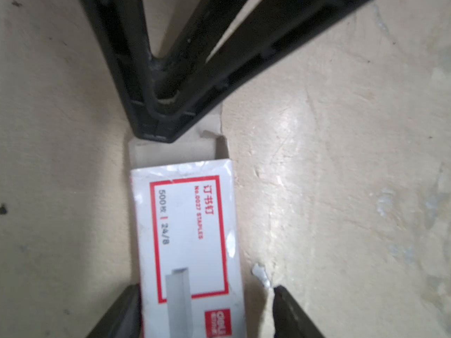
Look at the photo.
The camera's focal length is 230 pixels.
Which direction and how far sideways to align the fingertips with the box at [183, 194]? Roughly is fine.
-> Left 8 millimeters.
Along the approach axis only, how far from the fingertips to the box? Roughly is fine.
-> 13 millimeters.
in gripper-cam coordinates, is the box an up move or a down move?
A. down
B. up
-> B.
